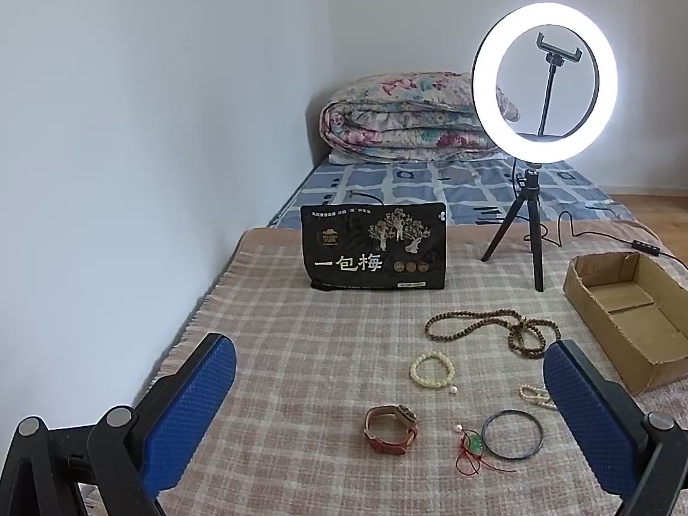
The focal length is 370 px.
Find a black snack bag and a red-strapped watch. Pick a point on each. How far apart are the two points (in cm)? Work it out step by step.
Black snack bag: at (375, 245), depth ~ 61.0 cm
Red-strapped watch: at (390, 428), depth ~ 38.0 cm
Offset across the image ~ 20.3 cm
Depth offset = 61.0 - 38.0 = 23.0 cm
Straight-line distance = sqrt(offset across the image**2 + depth offset**2) = sqrt(20.3**2 + 23.0**2) = 30.7 cm
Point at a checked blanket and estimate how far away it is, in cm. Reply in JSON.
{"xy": [276, 335], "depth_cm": 52.4}
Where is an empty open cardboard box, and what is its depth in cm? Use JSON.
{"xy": [640, 320], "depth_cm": 48.3}
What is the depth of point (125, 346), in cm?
39.5
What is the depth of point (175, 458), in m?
0.066
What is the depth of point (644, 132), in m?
1.722
